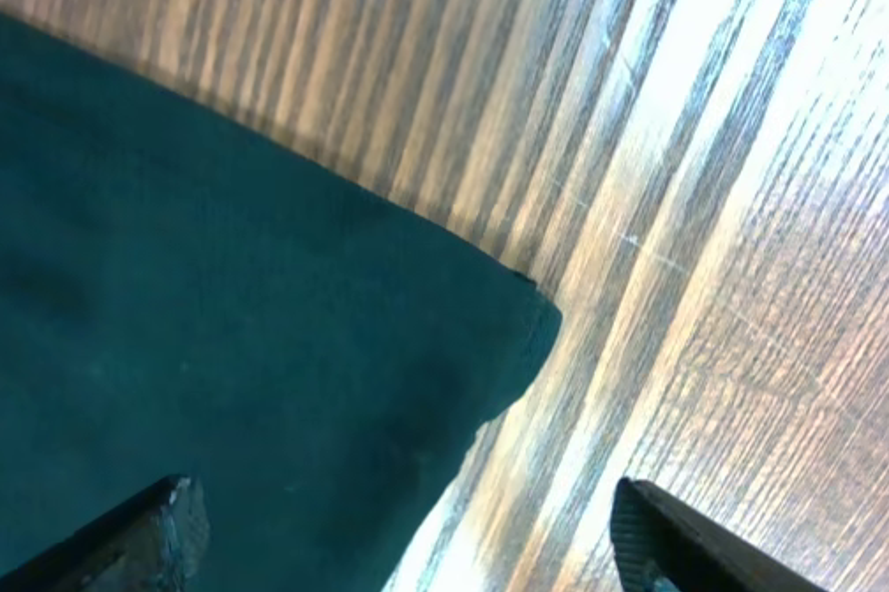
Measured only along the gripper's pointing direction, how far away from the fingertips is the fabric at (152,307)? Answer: 5.8 cm
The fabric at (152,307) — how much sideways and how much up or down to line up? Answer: 6.5 cm to the left / 0.8 cm up
